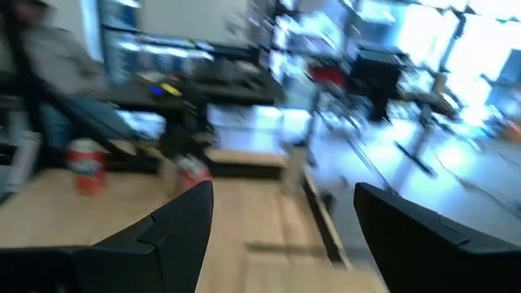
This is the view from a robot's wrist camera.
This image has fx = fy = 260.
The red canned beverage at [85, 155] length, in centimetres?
13.9
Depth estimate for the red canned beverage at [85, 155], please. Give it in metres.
0.604
